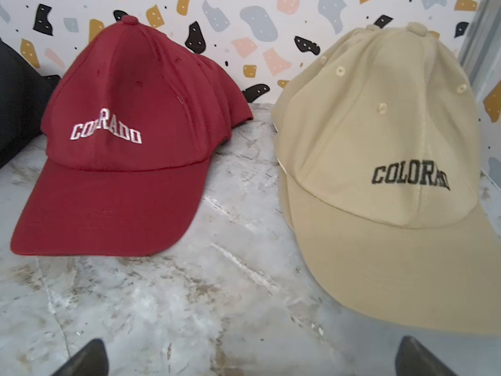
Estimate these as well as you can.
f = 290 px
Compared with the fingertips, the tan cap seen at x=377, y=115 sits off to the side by 10.4 centimetres right.
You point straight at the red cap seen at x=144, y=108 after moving 10.6 centimetres left and 2.5 centimetres up.
